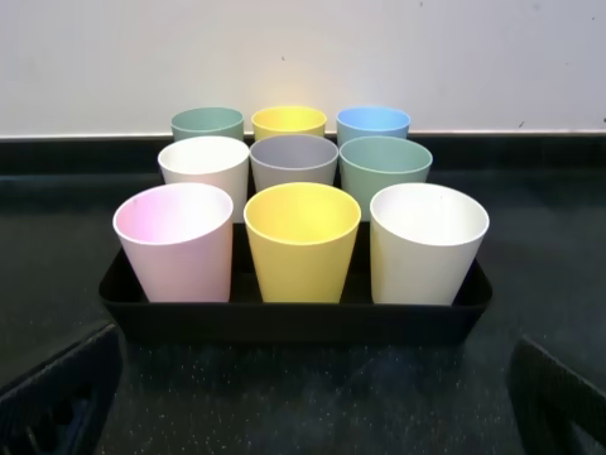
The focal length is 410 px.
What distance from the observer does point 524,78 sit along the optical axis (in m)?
0.464

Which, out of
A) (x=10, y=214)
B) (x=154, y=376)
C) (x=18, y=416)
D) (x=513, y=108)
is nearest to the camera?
(x=18, y=416)

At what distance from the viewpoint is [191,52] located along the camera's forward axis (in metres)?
0.431

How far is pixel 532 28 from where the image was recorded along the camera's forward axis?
1.431 feet

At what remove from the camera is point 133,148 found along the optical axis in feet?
1.541

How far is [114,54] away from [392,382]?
417 millimetres

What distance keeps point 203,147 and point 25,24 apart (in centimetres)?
24.4

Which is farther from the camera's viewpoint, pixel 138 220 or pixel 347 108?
pixel 347 108

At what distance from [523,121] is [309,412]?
1.402 ft

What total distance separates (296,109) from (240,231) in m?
0.177

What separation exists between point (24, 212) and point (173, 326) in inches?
10.64

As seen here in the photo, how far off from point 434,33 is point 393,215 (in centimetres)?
25.0

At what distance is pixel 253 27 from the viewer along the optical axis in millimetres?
421

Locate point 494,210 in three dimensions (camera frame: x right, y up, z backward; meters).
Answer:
(0.204, 0.018, -0.442)

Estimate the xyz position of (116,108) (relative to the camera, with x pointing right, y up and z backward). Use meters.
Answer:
(-0.211, 0.135, -0.457)

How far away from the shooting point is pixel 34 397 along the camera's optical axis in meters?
0.067

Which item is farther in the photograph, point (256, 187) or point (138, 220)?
point (256, 187)

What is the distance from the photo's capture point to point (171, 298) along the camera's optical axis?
0.265m

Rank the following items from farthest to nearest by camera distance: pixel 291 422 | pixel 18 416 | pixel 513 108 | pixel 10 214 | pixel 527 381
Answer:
pixel 513 108
pixel 10 214
pixel 291 422
pixel 527 381
pixel 18 416

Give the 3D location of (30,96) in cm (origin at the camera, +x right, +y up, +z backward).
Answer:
(-30.4, 14.6, -44.7)

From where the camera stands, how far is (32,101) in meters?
0.449

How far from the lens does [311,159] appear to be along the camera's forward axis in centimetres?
37.7
